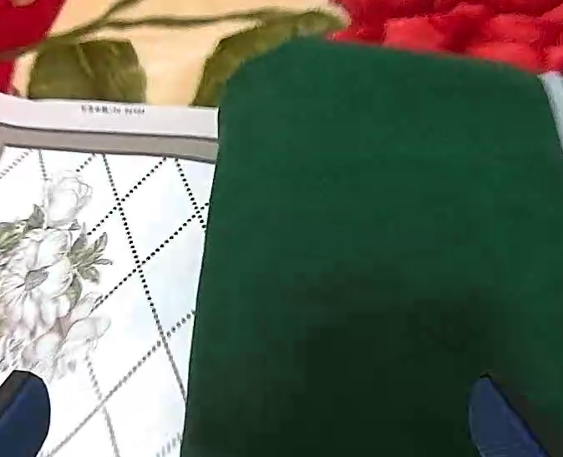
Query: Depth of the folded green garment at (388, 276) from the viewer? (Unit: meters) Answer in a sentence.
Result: I'd say 0.276m.
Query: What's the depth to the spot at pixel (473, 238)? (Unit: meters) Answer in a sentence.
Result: I'd say 0.279m.
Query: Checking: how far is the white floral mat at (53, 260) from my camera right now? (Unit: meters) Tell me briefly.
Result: Depth: 0.367m.
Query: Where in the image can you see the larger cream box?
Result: I can't tell, because I don't see any larger cream box.
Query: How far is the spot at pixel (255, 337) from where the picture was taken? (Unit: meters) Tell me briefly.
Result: Maybe 0.270m.
